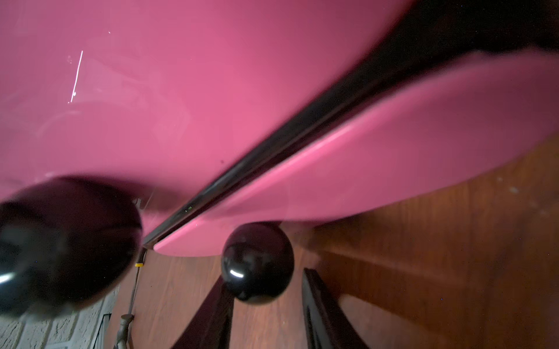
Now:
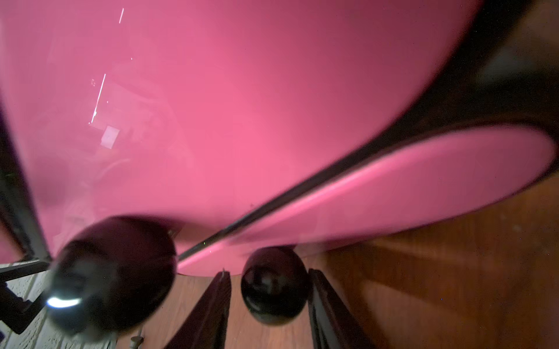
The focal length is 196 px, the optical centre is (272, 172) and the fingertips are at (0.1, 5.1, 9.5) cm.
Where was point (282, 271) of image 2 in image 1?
[266, 248]
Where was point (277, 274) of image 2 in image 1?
[260, 251]
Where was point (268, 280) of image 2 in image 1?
[251, 258]
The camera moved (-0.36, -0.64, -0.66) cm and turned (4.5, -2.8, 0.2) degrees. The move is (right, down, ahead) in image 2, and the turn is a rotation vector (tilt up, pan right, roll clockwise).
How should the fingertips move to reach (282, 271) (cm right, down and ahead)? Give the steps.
Match in image 1: (266, 248)
Lens distortion: small, but non-square pixels can throw off triangulation
Depth by eye ≈ 8.0 cm
Right of the camera ≈ 0.4 cm
Down from the camera ≈ 3.8 cm
Offset = (right, down, depth) - fingertips = (0.4, 3.8, 8.0) - (0.1, 5.1, 9.5) = (0.3, -1.3, -1.5) cm
Between the fingers? no
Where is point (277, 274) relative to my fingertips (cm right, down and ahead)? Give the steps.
Match in image 1: (260, 251)
Lens distortion: small, but non-square pixels can throw off triangulation
Depth by eye ≈ 7.9 cm
Right of the camera ≈ 0.2 cm
Down from the camera ≈ 3.8 cm
Offset = (right, down, depth) - fingertips = (0.2, 3.8, 7.9) - (0.1, 5.1, 9.5) = (0.1, -1.3, -1.6) cm
Between the fingers? no
